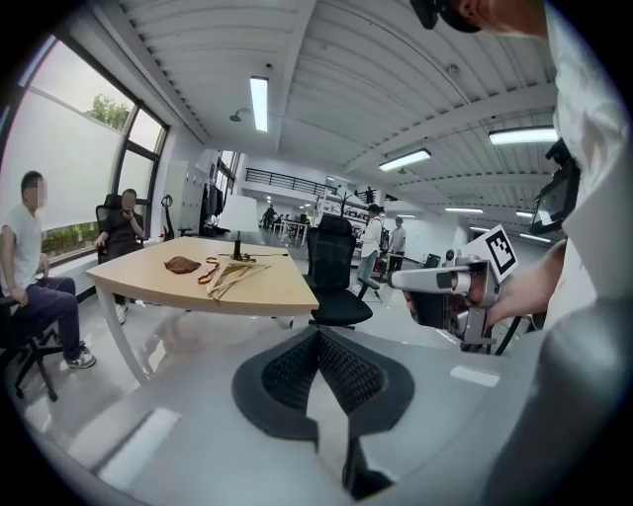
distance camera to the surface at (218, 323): 119.5 cm
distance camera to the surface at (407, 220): 592.7 cm
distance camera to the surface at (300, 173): 529.6 cm
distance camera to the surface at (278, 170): 518.9 cm
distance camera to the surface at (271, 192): 506.2 cm
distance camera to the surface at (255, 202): 72.6 cm
